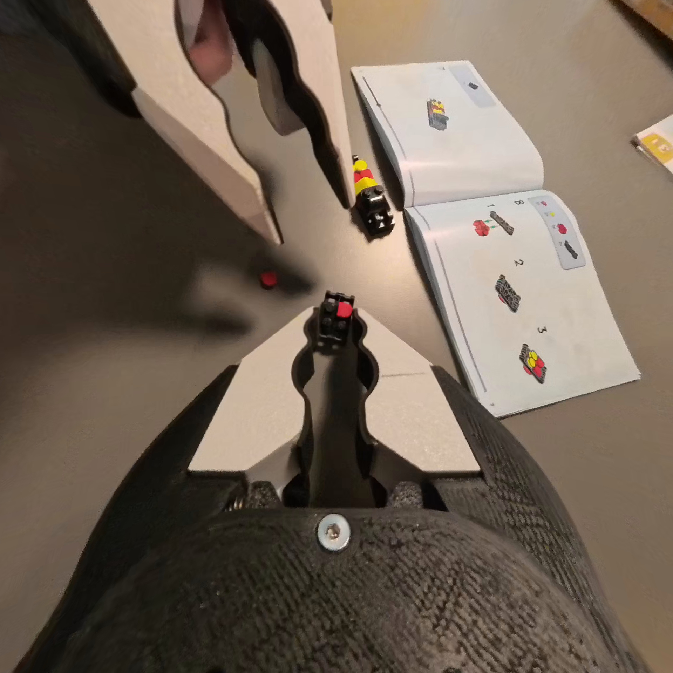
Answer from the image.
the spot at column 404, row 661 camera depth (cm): 3.7
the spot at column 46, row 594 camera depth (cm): 11.0
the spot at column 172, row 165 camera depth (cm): 17.5
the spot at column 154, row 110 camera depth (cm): 9.2
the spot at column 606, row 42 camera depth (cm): 26.0
